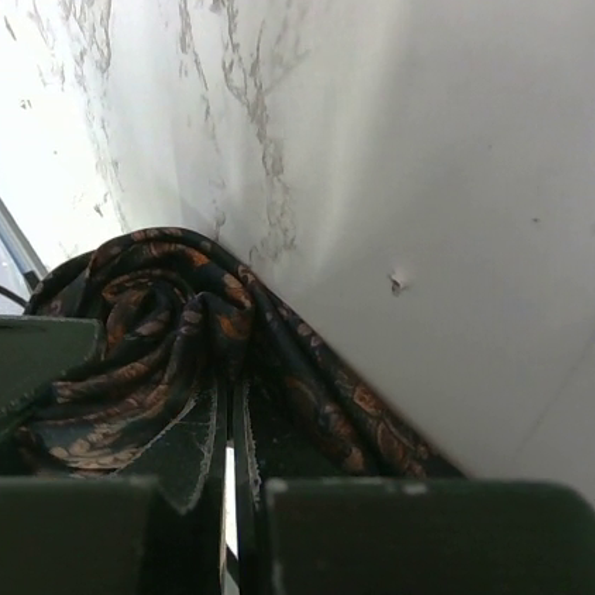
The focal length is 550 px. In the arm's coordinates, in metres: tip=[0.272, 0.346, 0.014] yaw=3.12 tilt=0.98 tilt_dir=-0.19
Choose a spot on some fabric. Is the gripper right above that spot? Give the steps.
Fabric: at (182, 308)
Going straight down, the gripper lands at: (234, 375)
Error right in the image ≈ -0.008 m
Error up in the image ≈ 0.023 m
Image right, in the arm's axes = (cos(yaw), sin(yaw)) = (cos(3.12), sin(3.12)) = (-1.000, 0.022)
Image up, in the arm's axes = (-sin(yaw), cos(yaw)) = (-0.022, -1.000)
Move = error right × image right + error up × image up = -0.008 × (-1.000, 0.022) + 0.023 × (-0.022, -1.000) = (0.007, -0.023) m
New position = tip + move = (0.272, 0.346) + (0.007, -0.023) = (0.279, 0.323) m
Distance to move = √(0.007² + (-0.023)²) = 0.024 m
Lined up (within 0.02 m)? 0.024 ≥ 0.02, so no
